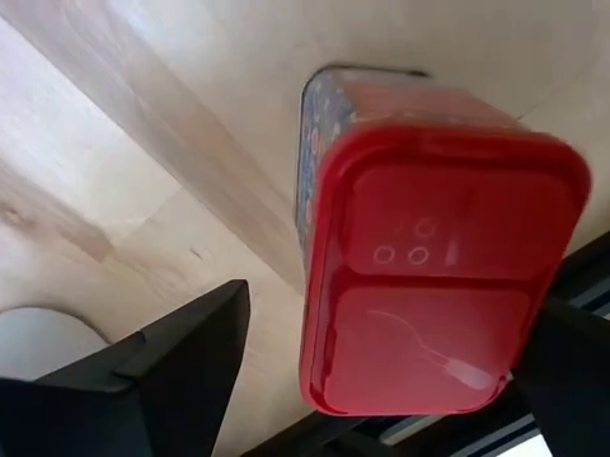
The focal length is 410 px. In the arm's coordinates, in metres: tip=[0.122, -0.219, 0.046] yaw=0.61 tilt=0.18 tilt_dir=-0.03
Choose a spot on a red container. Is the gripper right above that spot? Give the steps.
Red container: pixel (430, 268)
Going straight down, the gripper lands at: (369, 304)
Gap right in the image ~ 0.003 m
Gap up in the image ~ 0.029 m
Image right, in the arm's axes = (cos(yaw), sin(yaw)) = (cos(0.61), sin(0.61)) = (0.820, 0.573)
Image up, in the arm's axes = (-sin(yaw), cos(yaw)) = (-0.573, 0.820)
Move = gap right * image right + gap up * image up = 0.003 * (0.820, 0.573) + 0.029 * (-0.573, 0.820) = (-0.014, 0.025) m
New position = tip + move = (0.122, -0.219) + (-0.014, 0.025) = (0.108, -0.194) m
Distance to move = sqrt((-0.014)**2 + 0.025**2) = 0.029 m
Lined up (within 0.02 m)? 0.029 >= 0.02, so no
